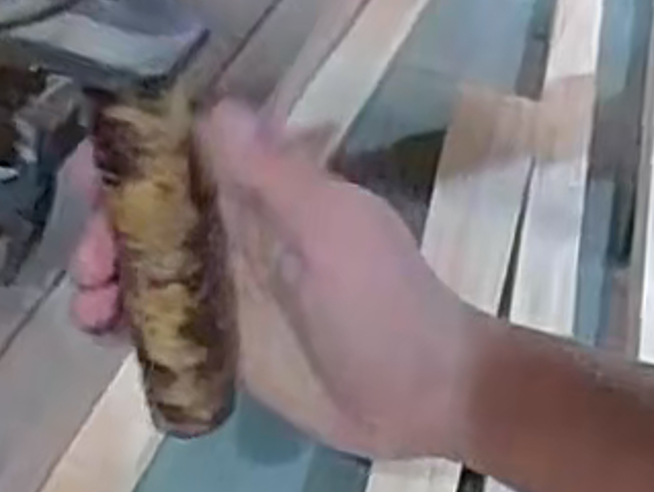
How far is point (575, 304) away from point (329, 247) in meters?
0.381

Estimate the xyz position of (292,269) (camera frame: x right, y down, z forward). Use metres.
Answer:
(-0.011, 0.008, 0.435)

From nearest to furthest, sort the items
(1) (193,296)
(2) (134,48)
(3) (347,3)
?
(2) (134,48), (1) (193,296), (3) (347,3)

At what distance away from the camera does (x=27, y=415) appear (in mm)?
558

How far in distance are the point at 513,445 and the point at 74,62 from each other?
185 millimetres

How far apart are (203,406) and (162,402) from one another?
0.046 ft

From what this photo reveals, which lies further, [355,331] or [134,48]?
[355,331]

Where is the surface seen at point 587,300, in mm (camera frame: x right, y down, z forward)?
(147, 31, 782)

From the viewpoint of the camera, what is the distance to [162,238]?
0.419m

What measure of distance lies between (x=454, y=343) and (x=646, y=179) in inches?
16.79

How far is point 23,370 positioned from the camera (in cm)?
55.6

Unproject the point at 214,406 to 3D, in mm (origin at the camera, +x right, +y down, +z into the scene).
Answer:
(-38, 54, 455)

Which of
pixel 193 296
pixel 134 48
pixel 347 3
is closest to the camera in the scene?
pixel 134 48

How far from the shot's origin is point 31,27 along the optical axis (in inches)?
15.06

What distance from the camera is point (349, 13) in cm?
84.6

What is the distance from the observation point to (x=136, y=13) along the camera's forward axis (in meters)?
0.401

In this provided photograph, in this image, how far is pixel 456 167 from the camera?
2.534 feet

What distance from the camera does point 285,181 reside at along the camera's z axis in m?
0.415

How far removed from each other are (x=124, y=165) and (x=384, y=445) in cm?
13.3

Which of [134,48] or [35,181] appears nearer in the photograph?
[134,48]

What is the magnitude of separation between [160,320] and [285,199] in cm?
5.9

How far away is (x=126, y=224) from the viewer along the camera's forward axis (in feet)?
1.377

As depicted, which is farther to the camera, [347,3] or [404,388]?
[347,3]
